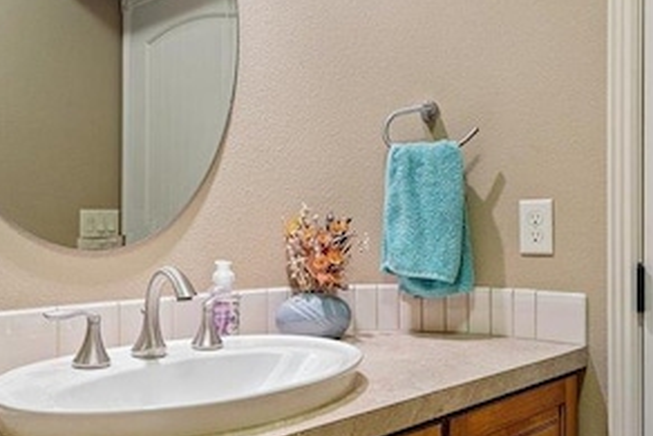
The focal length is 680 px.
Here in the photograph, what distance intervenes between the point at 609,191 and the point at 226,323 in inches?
32.5

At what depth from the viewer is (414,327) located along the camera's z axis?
164 cm

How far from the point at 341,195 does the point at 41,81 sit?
0.68 metres

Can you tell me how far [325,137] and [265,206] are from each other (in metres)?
0.23

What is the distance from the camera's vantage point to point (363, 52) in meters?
1.64

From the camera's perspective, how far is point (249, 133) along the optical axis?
1.46 m

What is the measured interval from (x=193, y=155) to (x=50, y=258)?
339 millimetres

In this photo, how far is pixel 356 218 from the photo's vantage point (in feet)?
5.33

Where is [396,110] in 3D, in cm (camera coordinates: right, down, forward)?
(17, -26, 165)

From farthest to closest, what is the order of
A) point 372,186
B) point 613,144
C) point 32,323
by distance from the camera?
point 372,186 > point 613,144 > point 32,323

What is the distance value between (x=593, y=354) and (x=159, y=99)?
1035mm

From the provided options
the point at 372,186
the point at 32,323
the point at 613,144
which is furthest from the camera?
the point at 372,186

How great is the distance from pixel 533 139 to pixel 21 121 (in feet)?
3.43

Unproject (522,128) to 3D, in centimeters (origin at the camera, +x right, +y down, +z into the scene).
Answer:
(45, -20, 154)

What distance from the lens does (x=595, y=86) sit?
1.42 meters

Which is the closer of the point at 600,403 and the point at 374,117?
the point at 600,403

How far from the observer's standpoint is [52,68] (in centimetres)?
123

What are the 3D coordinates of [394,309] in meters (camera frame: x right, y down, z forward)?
(0.17, 0.22, 1.64)

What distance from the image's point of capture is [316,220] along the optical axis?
154 cm

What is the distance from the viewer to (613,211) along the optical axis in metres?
1.38

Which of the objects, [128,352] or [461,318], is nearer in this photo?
[128,352]

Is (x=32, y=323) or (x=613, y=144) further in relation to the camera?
(x=613, y=144)

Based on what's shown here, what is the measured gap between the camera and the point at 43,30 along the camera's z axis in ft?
4.01
